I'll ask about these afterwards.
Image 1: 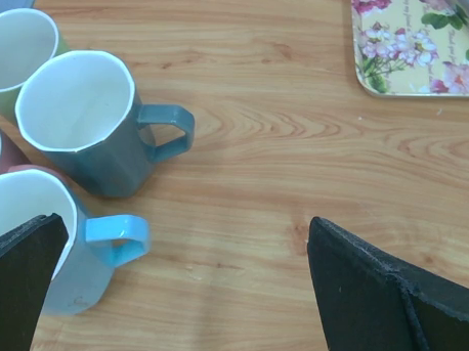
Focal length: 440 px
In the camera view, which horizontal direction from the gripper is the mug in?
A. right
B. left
B
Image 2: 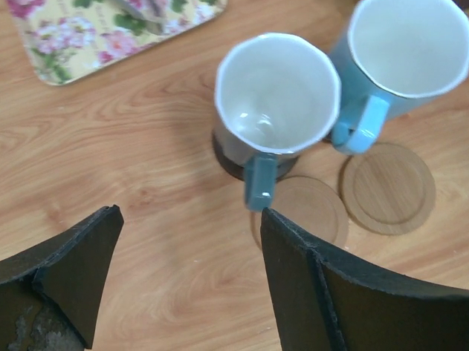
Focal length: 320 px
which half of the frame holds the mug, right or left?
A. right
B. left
A
